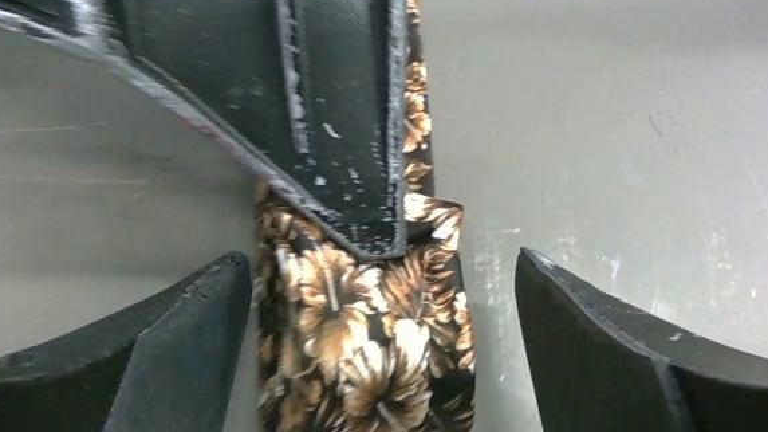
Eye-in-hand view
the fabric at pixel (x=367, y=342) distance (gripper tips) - 29 millimeters
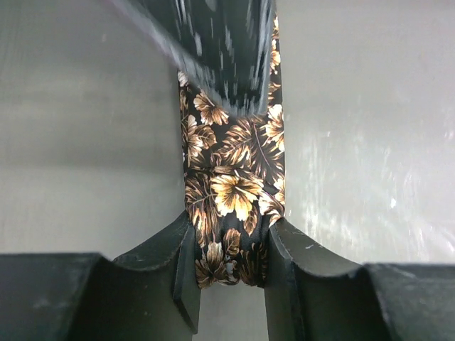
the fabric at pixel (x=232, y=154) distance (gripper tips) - 28 millimeters
